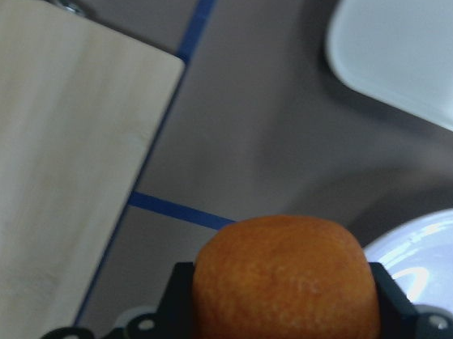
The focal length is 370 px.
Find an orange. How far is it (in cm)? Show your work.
Position in the image: (278, 276)
Opposite edges: (194, 277), (372, 277)
Size in the image = 372 − 194 = 178 px
True size ≈ 6.2 cm
Distance = focal length × true size / size in the image = 370 × 6.2 / 178 = 12.9 cm
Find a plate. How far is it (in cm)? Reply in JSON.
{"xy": [443, 256], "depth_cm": 28.4}
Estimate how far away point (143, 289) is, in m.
0.262
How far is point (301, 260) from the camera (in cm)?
12.4
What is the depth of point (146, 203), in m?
0.244
